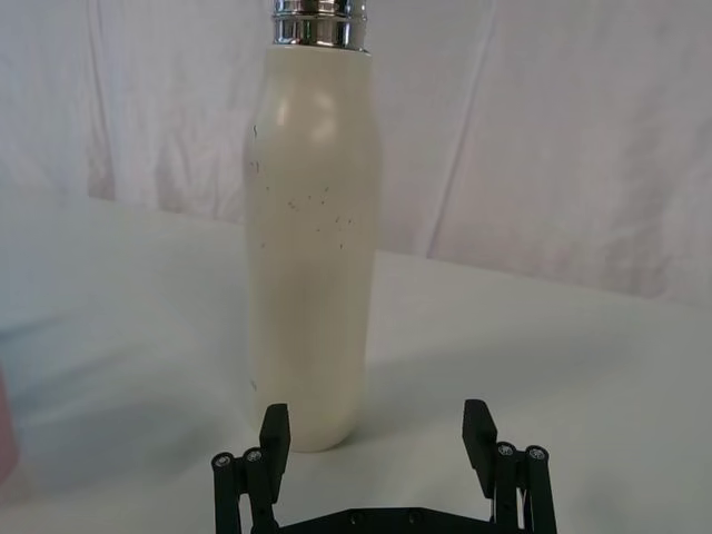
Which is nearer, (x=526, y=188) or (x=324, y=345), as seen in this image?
(x=324, y=345)

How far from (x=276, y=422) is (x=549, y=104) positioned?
465 mm

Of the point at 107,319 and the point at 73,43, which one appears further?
the point at 73,43

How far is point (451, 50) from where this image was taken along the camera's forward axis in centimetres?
48.5

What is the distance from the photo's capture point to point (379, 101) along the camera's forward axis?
52.7 cm

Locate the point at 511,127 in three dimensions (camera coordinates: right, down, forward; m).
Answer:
(0.172, -0.167, 0.496)

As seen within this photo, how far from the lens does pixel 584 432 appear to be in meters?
0.28

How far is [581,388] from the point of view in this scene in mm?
318

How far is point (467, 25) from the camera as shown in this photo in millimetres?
472

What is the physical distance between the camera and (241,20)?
0.55 meters

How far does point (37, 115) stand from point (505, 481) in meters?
0.86

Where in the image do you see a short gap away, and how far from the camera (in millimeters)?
[377,437], 261 millimeters

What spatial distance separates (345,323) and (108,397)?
0.565 feet

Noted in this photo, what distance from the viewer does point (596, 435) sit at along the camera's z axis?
0.903 feet

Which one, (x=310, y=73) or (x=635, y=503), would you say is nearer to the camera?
(x=310, y=73)

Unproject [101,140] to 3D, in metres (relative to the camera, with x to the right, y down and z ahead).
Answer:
(-0.407, -0.211, 0.685)

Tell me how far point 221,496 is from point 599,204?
50.9 centimetres

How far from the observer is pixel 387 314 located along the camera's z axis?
1.315ft
